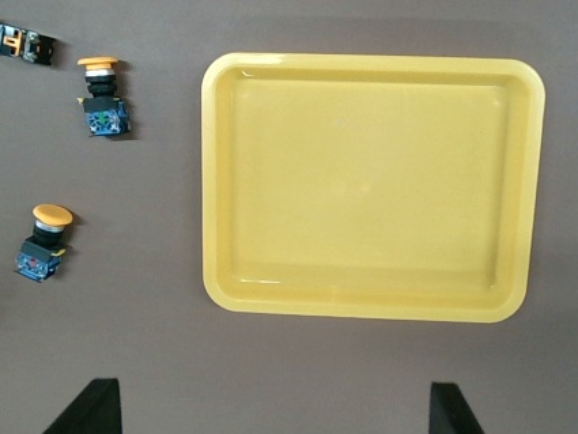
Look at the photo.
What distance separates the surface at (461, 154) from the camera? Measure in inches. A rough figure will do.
21 inches.

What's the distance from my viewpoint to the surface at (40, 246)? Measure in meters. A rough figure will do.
0.57 meters.

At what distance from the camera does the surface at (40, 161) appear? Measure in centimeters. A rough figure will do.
58 centimeters.

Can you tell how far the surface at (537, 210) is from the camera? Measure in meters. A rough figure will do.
0.53 meters.

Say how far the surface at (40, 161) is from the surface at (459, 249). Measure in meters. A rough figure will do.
0.46 meters.

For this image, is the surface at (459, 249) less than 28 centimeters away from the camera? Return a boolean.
False

